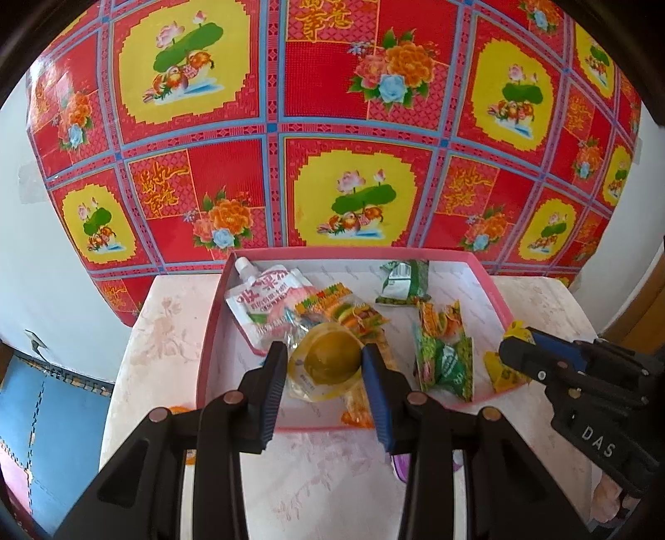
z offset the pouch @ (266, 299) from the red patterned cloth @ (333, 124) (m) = 0.040
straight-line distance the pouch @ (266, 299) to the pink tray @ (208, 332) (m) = 0.057
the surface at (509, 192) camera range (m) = 0.215
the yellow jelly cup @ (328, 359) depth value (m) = 0.117
